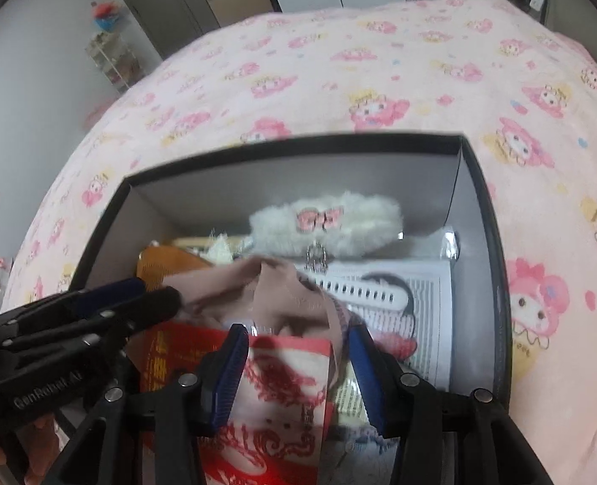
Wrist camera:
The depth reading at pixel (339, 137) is 15.0 centimeters.
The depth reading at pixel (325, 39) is 46.5 centimeters.
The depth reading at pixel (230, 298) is 15.7 centimeters.
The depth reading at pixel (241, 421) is 11.0 centimeters.
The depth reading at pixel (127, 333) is 10.0 centimeters.
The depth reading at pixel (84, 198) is 40.4 centimeters.
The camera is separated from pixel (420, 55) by 35.1 centimeters.
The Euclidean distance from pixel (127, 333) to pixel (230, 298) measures 7.0 centimeters.
